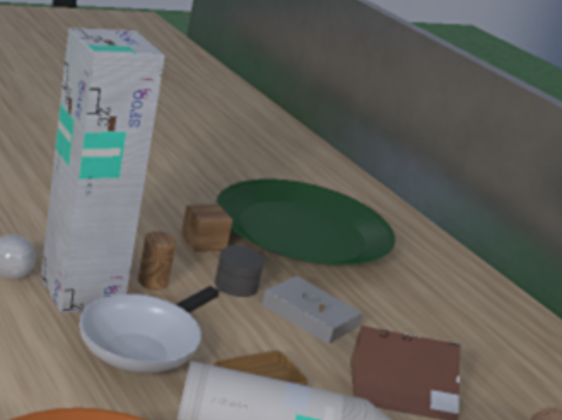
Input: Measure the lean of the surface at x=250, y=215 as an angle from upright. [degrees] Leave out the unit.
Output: 88
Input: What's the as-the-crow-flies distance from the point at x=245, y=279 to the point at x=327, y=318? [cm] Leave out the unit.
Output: 9.2
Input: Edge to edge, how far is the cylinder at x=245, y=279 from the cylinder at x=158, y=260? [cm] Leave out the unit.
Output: 4.9
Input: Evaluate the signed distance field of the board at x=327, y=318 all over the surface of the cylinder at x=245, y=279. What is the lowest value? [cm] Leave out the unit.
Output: 1.7
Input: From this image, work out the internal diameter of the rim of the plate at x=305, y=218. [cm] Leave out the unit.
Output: 20.9
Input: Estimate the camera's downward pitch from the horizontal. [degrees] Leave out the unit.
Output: 24
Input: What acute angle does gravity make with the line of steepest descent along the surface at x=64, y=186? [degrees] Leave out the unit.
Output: 0
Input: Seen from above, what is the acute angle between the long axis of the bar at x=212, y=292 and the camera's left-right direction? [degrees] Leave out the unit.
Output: 58
